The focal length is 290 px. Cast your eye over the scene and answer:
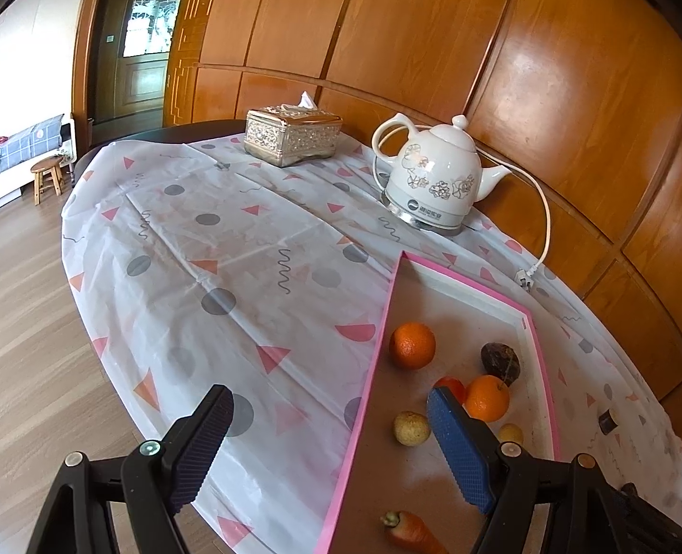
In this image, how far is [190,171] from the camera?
41.7 cm

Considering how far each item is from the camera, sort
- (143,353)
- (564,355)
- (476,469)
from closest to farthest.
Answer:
1. (476,469)
2. (143,353)
3. (564,355)

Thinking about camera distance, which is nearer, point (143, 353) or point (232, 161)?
point (143, 353)

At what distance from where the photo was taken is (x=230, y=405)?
10.1 cm

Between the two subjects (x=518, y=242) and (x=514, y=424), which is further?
(x=518, y=242)

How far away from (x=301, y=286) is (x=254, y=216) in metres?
0.134

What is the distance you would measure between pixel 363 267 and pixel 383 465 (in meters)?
0.214

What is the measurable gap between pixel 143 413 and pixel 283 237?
237 millimetres

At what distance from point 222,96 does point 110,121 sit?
120.31 inches

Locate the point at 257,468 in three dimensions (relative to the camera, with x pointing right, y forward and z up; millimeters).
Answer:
(-51, 146, -117)

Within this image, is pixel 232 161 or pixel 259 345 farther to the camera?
pixel 232 161

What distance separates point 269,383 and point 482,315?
25.7 cm

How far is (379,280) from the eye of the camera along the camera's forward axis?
1.045ft

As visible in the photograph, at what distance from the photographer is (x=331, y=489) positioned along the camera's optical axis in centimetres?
14.7

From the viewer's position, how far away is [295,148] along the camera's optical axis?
1.658ft

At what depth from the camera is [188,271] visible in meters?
0.250

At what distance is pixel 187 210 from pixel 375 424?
0.325 m

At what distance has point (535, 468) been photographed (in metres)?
0.054

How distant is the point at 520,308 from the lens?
0.313 m

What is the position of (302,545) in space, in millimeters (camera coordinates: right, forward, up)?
(-22, 121, -163)

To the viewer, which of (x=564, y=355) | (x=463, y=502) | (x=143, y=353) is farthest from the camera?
(x=564, y=355)

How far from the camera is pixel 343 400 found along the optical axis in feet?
0.648

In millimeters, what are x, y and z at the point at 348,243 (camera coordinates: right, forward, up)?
(9, 354, 41)
